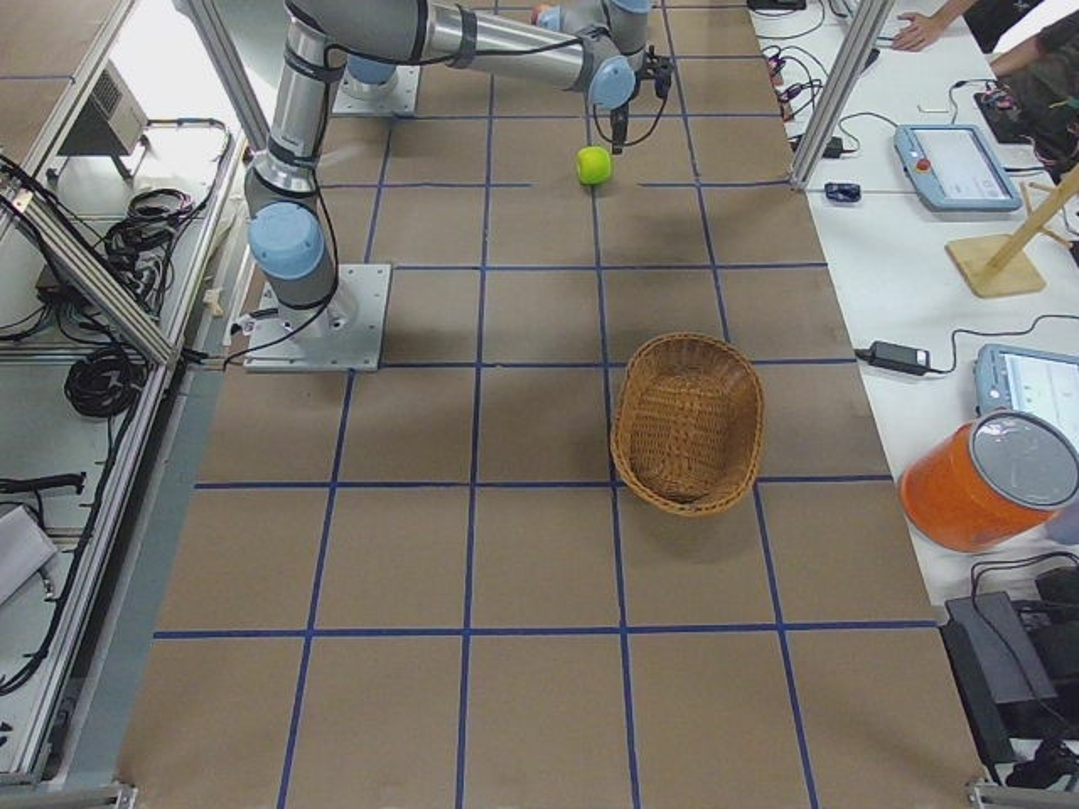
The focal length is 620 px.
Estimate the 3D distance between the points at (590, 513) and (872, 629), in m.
0.457
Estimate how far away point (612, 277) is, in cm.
128.0
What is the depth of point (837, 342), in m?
1.200
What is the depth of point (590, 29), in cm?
99.2
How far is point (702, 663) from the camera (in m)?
0.921
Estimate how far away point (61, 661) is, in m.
1.549
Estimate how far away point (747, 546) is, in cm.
100.5
